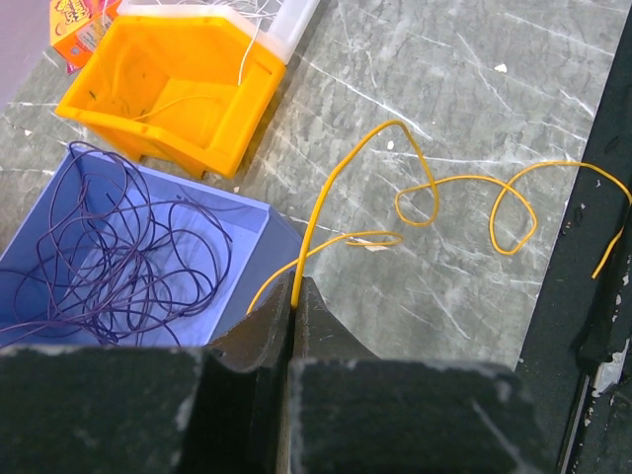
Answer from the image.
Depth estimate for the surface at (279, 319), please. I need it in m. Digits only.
0.098
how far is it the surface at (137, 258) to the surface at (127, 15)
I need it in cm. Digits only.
23.9
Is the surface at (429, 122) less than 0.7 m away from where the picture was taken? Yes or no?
yes
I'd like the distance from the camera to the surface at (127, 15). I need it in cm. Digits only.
37.5
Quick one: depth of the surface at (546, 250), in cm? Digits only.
25.2
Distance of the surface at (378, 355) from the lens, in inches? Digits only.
10.4
